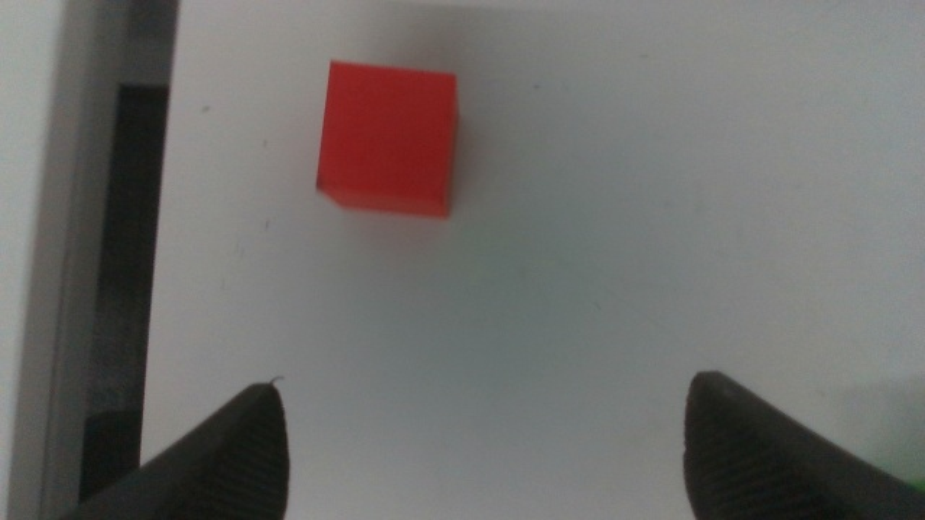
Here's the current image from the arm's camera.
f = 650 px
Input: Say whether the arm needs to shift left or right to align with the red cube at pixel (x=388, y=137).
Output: left
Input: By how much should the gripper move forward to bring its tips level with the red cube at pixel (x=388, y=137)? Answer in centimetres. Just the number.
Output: 15.6
